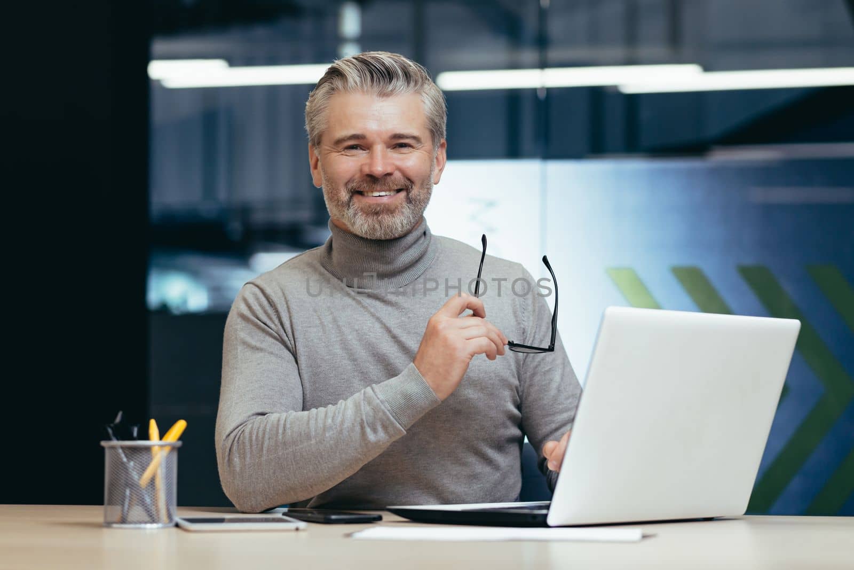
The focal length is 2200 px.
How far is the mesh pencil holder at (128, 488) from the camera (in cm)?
236.5
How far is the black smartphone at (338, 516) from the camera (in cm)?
241.1
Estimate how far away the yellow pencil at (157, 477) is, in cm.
236.7
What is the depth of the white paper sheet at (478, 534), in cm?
228.0
